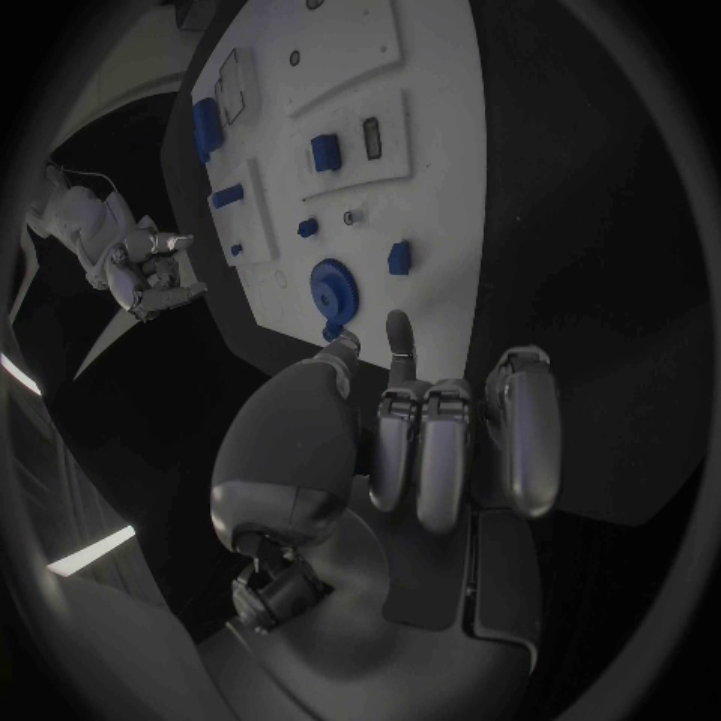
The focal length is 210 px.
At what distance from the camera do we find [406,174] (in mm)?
117

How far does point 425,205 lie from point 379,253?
0.054 meters

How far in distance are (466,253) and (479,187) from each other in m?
0.040

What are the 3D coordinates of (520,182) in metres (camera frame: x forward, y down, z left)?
(0.088, -0.094, -0.102)

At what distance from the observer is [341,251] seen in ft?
0.620

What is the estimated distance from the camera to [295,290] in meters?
0.258

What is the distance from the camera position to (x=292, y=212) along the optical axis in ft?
0.627

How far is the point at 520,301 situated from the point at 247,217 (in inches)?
11.99

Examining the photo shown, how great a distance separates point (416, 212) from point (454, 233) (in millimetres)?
31

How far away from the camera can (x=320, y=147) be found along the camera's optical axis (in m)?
0.116

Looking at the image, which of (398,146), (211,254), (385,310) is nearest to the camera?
(398,146)

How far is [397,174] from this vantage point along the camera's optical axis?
0.391ft

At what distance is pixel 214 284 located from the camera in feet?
1.357

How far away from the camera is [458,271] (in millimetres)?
141

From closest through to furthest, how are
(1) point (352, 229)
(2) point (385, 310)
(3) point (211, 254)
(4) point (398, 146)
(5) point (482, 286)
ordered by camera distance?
(4) point (398, 146)
(5) point (482, 286)
(1) point (352, 229)
(2) point (385, 310)
(3) point (211, 254)

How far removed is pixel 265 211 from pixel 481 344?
263mm

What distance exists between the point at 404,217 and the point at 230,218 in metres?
0.251

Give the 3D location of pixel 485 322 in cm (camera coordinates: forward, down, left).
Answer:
(15.3, -2.7, -10.3)

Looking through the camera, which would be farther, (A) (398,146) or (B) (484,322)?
(B) (484,322)

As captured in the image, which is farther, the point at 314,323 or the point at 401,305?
the point at 314,323

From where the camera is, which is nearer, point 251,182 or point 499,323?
point 499,323

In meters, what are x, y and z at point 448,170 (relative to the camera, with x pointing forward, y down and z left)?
(0.107, -0.103, -0.057)

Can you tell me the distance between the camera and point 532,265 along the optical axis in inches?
4.34
